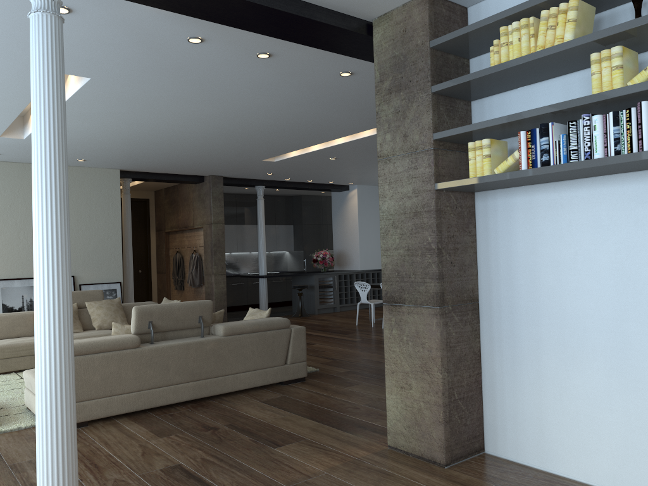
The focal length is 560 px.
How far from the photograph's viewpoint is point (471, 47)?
357 cm

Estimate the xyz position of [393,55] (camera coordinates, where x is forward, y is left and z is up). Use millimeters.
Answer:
(3789, -472, 1267)

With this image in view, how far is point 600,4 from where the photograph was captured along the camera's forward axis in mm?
2994

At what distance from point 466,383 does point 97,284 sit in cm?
773

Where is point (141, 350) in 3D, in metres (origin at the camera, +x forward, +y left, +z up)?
(4.93, 1.60, -0.94)

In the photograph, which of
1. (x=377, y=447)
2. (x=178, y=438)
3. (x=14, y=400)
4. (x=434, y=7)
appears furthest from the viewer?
(x=14, y=400)

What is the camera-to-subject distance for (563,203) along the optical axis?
3.29 meters

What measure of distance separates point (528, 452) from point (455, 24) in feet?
9.15

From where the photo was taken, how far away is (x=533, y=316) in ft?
11.3

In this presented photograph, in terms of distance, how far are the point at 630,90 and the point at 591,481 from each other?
2.14 metres

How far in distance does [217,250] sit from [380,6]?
800cm

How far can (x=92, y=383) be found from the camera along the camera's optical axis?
15.3ft

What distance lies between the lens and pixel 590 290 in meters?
3.17

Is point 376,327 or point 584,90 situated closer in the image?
point 584,90

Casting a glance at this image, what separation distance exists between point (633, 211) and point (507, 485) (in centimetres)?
169

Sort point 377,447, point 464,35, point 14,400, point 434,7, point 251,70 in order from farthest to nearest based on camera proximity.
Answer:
point 14,400
point 251,70
point 377,447
point 434,7
point 464,35

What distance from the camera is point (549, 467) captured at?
3.38 m

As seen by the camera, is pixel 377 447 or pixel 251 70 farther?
pixel 251 70

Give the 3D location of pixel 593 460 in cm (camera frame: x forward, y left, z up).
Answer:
(317, -152, -123)

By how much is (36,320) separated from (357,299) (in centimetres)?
1115

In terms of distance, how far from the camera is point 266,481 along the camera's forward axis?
339 centimetres

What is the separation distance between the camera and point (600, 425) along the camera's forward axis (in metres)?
3.14

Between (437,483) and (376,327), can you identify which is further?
(376,327)
